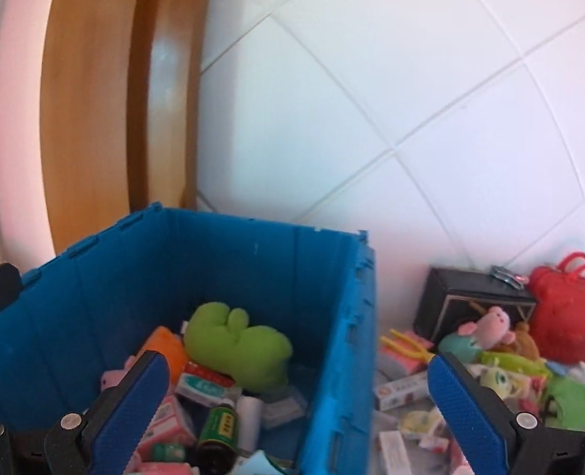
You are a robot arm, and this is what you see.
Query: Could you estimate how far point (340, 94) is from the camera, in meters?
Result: 0.613 meters
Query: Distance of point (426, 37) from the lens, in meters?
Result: 0.537 meters
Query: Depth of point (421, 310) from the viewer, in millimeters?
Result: 716 millimeters
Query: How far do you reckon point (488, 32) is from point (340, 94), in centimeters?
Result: 39.6 centimeters
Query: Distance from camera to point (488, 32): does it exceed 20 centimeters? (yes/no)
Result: Yes
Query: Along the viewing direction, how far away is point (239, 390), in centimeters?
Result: 49.1 centimeters
